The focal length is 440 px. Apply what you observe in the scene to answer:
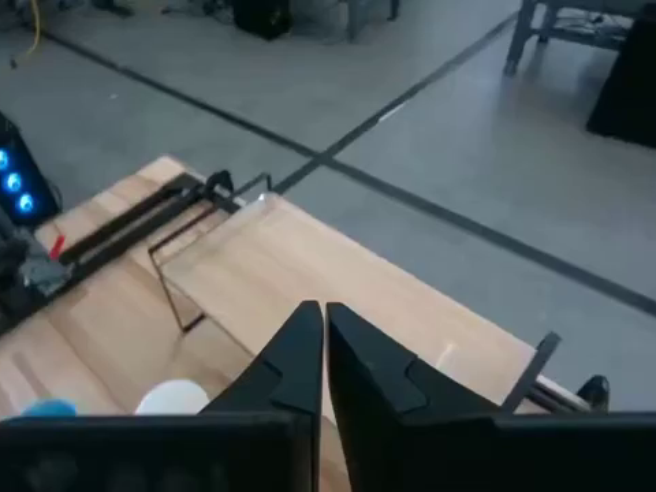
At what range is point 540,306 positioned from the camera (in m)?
1.718

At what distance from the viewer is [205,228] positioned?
0.797 m

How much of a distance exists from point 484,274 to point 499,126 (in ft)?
3.700

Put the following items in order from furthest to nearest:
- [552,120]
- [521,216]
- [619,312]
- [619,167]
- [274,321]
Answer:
[552,120] → [619,167] → [521,216] → [619,312] → [274,321]

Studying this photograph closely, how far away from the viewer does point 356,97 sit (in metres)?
2.840

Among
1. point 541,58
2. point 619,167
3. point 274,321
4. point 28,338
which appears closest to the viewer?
point 274,321

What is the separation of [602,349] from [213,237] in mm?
1534

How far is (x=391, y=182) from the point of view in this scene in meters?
2.229

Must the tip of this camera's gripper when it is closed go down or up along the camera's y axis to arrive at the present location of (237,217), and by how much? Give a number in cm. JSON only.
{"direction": "up", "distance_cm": 5.7}

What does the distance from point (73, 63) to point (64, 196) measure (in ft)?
5.564

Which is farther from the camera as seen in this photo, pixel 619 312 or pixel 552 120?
pixel 552 120

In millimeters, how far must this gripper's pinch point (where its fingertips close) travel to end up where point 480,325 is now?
418

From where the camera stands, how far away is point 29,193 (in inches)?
74.87

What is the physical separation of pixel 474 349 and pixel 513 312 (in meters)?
1.346

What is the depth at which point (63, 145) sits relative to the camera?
8.320ft

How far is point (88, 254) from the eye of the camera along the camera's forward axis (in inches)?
29.12

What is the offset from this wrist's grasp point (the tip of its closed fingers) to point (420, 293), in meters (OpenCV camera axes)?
(0.103, 0.036, 0.410)

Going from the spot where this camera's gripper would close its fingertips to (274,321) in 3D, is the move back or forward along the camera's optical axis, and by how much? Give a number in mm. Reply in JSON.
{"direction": "forward", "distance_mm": 380}

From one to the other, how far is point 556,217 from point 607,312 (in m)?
0.504

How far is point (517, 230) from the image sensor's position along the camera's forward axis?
199.9cm

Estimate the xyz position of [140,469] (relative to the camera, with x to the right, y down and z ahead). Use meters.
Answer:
(-0.015, 0.017, 0.033)

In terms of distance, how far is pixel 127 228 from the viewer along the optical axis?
2.581 feet

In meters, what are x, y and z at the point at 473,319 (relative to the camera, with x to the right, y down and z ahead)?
(0.157, 0.079, 0.494)

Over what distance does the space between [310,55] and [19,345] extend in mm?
3100

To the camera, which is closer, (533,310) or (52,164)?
(533,310)

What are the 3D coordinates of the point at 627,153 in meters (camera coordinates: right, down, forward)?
(1.528, -0.472, 2.378)
